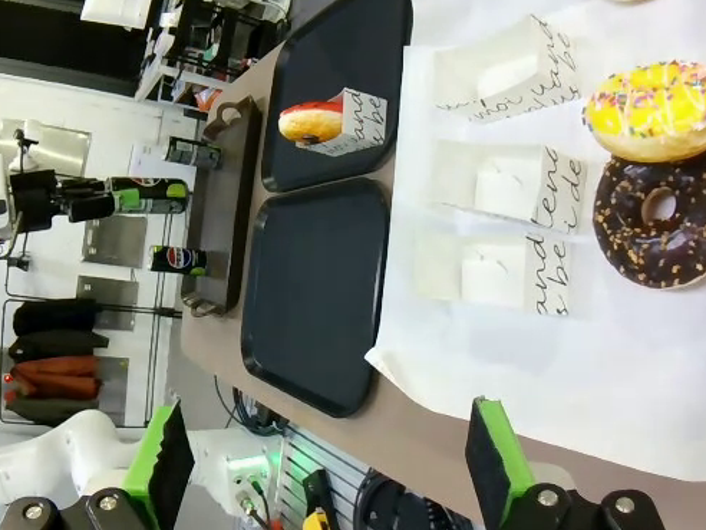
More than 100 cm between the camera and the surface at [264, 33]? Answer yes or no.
yes

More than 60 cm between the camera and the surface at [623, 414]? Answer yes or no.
no

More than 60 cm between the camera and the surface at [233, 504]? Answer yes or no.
yes

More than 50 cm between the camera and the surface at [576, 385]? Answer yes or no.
no

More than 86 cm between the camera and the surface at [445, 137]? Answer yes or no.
no

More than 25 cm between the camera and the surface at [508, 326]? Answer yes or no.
yes

